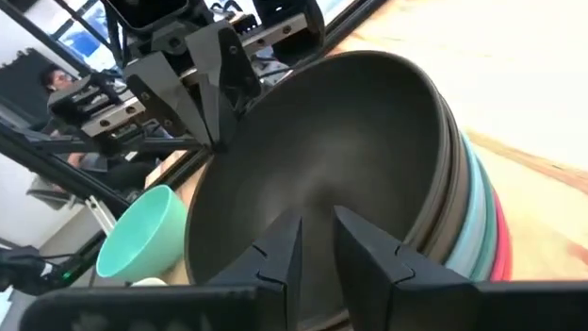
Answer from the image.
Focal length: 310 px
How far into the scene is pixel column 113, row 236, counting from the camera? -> 19.0 inches or so.
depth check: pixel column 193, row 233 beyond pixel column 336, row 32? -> No
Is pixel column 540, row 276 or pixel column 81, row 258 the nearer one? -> Pixel column 540, row 276, by the look of it.
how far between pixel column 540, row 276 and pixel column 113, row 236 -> It's about 20.9 inches.
